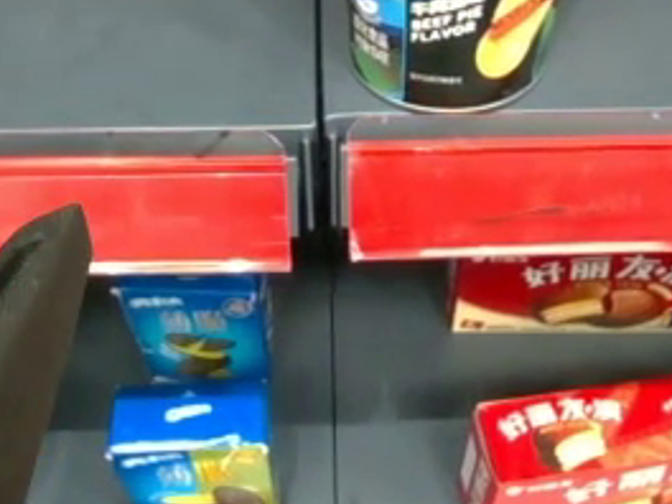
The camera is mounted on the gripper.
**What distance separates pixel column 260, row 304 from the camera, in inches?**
The camera is 23.4 in from pixel column 260, row 304.

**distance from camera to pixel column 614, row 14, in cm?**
Roughly 31.0 cm.

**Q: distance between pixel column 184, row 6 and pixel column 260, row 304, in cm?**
Estimated: 32.1 cm.

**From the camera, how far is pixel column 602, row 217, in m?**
0.294 m, roughly.

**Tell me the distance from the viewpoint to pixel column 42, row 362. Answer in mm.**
Pixel column 42, row 362 sits about 102 mm away.

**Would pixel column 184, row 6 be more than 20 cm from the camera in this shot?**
yes

